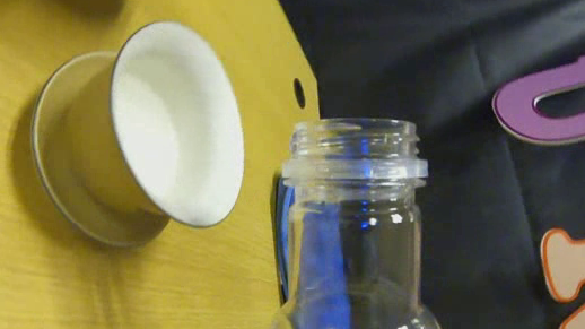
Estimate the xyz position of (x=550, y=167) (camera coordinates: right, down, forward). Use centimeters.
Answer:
(42.5, -1.1, 48.7)

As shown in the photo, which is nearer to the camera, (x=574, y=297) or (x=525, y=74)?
(x=574, y=297)

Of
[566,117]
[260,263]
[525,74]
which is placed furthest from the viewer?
[525,74]

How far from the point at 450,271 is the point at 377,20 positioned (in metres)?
0.646

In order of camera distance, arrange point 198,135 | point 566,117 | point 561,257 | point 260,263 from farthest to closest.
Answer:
point 566,117
point 561,257
point 260,263
point 198,135

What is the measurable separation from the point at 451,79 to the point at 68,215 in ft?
2.290

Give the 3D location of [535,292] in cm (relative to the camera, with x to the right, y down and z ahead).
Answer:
(35.7, 20.6, 40.8)

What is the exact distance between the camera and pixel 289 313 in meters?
0.100

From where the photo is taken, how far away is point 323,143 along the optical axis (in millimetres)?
95

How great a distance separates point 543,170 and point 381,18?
533 mm

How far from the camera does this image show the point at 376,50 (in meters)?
0.748

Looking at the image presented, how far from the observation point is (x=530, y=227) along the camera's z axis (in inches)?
18.07

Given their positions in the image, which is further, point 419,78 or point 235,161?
point 419,78

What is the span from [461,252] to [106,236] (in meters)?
0.499

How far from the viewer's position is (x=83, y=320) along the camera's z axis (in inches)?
5.30

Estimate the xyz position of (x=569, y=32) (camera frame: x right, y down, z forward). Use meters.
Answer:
(0.629, -0.410, 0.625)

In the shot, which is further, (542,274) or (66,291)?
(542,274)

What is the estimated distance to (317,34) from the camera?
2.690 ft

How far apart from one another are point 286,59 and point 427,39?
13.44 inches

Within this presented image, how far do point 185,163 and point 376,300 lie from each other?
125mm

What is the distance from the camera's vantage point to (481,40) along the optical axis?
0.675 m

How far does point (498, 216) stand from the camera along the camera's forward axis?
49.1 cm

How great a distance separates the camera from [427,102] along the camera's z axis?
651mm
